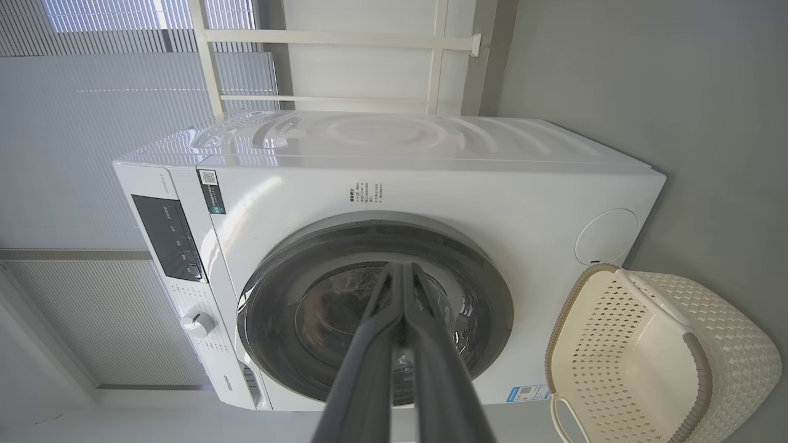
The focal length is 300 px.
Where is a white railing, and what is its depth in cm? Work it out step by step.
Location: (436, 42)
Edges: (200, 57), (442, 57)
Span in pixels = 442 - 200 = 242 px
True span ~ 82.4 cm
Depth = focal length * true span / span in pixels = 300 * 82.4 / 242 = 102.1 cm
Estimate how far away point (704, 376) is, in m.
0.266
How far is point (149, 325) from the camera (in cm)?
175.9
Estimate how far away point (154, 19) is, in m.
1.016
